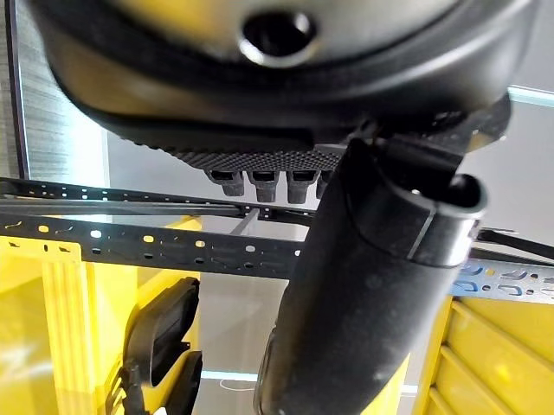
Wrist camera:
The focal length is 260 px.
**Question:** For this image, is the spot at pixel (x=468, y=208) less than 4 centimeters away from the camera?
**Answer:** No.

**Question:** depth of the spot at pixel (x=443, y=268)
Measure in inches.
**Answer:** That's 2.6 inches.

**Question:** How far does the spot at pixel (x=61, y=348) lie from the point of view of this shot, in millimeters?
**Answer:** I'd say 368 millimeters.

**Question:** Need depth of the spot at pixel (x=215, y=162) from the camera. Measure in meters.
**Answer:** The depth is 0.086 meters.

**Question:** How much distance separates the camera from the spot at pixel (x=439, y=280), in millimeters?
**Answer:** Approximately 69 millimeters.

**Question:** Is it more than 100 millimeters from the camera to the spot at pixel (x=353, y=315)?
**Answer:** No.

